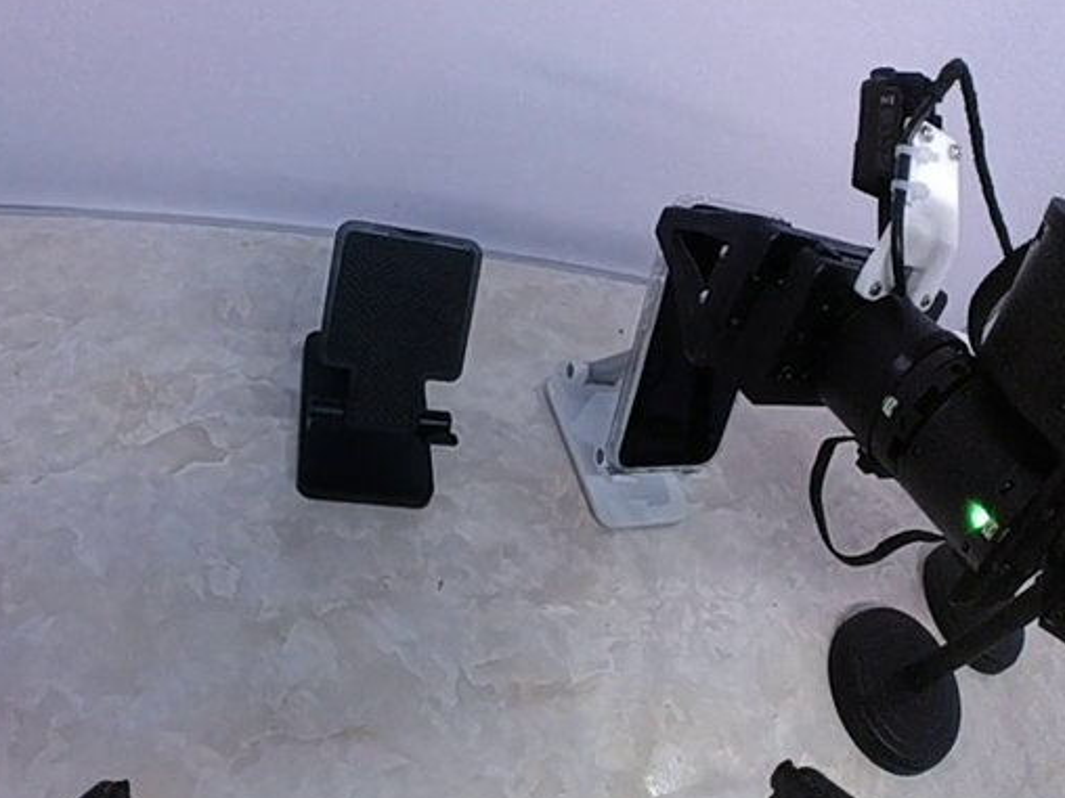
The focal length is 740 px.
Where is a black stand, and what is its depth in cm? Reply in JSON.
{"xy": [399, 285], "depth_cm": 32.8}
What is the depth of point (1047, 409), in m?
0.16
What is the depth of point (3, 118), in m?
0.41
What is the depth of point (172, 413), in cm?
37.4
